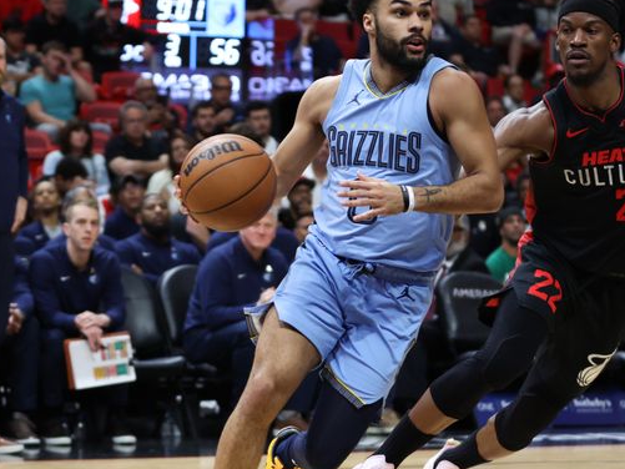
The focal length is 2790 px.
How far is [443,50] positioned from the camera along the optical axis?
2835 cm

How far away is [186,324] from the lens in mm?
16932

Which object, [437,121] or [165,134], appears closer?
[437,121]

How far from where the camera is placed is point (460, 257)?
1902cm

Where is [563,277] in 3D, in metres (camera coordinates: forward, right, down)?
(9.90, 0.89, 0.15)

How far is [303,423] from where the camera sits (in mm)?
16167

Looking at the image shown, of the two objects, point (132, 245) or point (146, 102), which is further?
point (146, 102)

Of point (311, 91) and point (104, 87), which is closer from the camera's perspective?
point (311, 91)

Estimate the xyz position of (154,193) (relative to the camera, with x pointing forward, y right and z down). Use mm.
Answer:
(19117, -1085, -277)

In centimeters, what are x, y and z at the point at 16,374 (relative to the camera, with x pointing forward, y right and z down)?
(1605, -170, 81)

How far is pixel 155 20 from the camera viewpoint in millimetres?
24689

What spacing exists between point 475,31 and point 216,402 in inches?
467

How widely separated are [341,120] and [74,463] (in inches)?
245

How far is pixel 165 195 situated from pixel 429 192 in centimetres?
1114

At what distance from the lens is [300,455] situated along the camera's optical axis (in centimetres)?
822

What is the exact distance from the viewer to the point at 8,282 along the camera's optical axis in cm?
1503

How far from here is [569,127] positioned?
32.5ft

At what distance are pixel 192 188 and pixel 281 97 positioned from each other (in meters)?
16.9

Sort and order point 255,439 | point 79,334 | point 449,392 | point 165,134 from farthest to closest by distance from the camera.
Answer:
point 165,134
point 79,334
point 449,392
point 255,439

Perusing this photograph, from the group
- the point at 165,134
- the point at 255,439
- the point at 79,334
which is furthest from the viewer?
the point at 165,134

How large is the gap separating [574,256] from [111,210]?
1091cm

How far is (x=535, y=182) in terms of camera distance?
33.5 feet

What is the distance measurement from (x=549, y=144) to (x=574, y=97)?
7.4 inches
